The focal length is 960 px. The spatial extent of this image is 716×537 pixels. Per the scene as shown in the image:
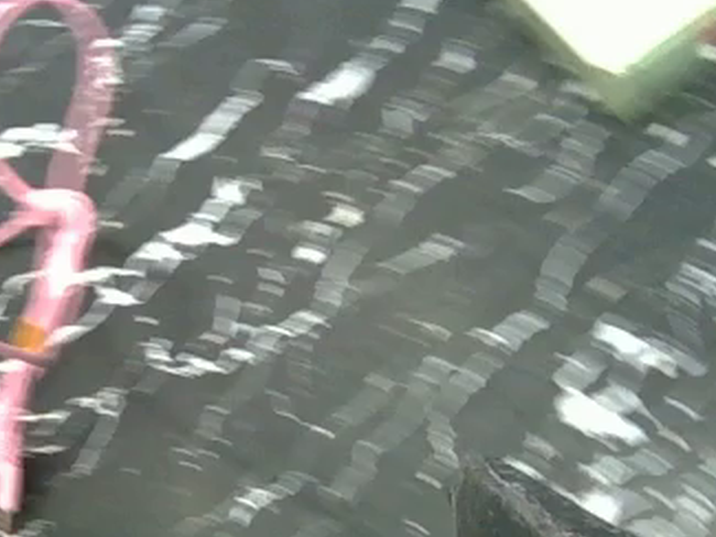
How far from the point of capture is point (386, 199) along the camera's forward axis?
41.3 cm

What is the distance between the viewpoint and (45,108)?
1.700 feet

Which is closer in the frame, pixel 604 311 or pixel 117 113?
pixel 604 311

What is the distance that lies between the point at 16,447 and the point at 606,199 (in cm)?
27.7

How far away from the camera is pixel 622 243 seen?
369mm

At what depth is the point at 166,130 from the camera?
0.477 meters

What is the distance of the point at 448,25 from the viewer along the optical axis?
44.3 cm

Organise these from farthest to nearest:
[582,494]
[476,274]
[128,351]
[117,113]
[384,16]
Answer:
[117,113]
[384,16]
[128,351]
[476,274]
[582,494]

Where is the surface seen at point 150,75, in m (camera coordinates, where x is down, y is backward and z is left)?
(-0.099, -0.497, 0.108)

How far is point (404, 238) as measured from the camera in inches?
15.82

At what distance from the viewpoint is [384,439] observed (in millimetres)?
366

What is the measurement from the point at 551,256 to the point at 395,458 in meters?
0.097

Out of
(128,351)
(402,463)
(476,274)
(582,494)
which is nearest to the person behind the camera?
(582,494)

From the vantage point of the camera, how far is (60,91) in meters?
0.519

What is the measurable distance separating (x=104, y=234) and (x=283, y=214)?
97mm

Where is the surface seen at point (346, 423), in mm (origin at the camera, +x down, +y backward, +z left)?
(61, -374, 5)

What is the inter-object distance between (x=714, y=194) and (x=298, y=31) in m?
0.209

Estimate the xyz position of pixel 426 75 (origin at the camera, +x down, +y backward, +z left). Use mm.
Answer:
(-83, -435, -28)

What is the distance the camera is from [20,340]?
45.2cm

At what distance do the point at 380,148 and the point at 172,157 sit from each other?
4.25 inches

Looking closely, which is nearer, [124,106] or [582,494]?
[582,494]

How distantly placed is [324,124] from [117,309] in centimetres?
12.8
